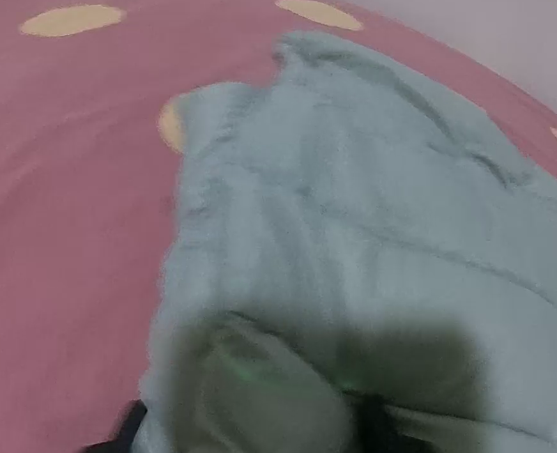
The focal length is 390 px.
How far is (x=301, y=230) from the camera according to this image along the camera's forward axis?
133 millimetres

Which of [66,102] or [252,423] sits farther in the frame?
[66,102]

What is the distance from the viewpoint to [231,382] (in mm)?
88

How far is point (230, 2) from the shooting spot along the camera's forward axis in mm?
411

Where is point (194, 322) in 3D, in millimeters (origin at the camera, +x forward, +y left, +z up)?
(100, 22, -25)

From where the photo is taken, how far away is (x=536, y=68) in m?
0.547

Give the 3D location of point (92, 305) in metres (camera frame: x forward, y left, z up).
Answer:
(0.120, 0.063, -0.025)

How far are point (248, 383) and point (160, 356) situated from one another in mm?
24

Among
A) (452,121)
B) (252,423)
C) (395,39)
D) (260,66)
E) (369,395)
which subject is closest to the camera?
(252,423)

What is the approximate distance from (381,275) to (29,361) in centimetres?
12.2

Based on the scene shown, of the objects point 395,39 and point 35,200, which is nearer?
point 35,200

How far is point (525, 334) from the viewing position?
0.431 ft

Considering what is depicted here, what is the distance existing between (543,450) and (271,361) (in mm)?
112

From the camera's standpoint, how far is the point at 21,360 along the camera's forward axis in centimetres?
9.9

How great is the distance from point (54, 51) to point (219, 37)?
13.9 centimetres

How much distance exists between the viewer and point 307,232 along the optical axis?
5.27 inches

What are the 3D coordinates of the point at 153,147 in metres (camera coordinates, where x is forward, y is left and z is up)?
(0.186, 0.061, 0.042)

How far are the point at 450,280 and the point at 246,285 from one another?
0.267 feet

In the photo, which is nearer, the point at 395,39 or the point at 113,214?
the point at 113,214

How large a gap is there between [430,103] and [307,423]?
23.5 cm

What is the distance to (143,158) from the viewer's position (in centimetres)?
17.8

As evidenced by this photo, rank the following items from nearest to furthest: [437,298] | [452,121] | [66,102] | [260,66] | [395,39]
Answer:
[437,298] < [66,102] < [452,121] < [260,66] < [395,39]

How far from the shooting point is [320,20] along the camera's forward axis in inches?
16.79
